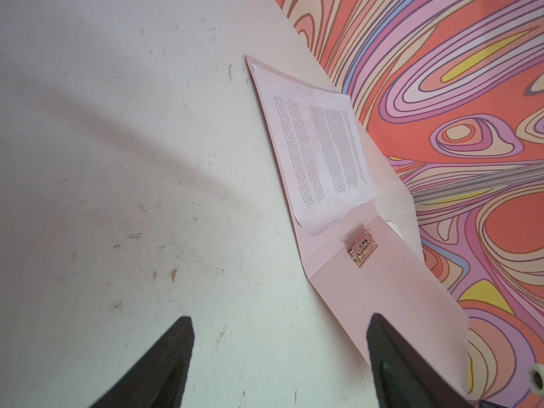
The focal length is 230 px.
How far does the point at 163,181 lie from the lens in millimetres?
169

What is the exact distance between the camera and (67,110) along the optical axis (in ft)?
0.45

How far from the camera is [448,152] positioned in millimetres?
669

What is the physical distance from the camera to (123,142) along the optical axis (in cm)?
15.5

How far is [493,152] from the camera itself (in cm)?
64.9

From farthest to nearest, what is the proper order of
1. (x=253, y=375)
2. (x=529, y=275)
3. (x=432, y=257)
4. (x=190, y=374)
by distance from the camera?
(x=432, y=257) > (x=529, y=275) > (x=253, y=375) > (x=190, y=374)

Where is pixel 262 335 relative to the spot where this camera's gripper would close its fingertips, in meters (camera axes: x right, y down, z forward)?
(-0.010, 0.059, 0.109)

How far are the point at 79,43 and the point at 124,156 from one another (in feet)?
0.24

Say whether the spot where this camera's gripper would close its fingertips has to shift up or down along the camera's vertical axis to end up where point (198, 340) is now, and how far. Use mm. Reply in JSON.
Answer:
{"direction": "down", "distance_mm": 40}

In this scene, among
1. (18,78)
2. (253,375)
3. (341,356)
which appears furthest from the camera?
(341,356)

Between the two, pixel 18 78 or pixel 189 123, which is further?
pixel 189 123

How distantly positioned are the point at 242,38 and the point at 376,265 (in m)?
0.37

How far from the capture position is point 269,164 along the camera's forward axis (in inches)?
10.37

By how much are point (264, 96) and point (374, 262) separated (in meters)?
0.29

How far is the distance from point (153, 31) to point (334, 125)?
0.32 metres

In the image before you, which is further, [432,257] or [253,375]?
[432,257]

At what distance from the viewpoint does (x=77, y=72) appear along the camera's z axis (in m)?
0.14

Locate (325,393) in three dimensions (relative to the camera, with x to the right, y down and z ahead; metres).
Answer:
(0.058, 0.190, 0.247)

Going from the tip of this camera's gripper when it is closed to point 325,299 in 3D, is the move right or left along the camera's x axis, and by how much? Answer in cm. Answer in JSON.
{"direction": "right", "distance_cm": 6.2}

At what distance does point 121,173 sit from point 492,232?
95.4 cm

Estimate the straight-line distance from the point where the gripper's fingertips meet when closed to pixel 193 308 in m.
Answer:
0.09

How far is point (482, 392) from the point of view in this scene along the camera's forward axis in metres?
0.59

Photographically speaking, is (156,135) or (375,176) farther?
(375,176)

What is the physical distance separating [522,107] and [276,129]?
25.52 inches

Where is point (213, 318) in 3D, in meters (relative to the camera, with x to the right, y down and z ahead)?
(-0.044, 0.080, 0.174)

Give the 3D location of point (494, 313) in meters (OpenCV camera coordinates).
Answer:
(0.622, 0.287, 0.627)

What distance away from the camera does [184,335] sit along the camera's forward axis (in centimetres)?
8.8
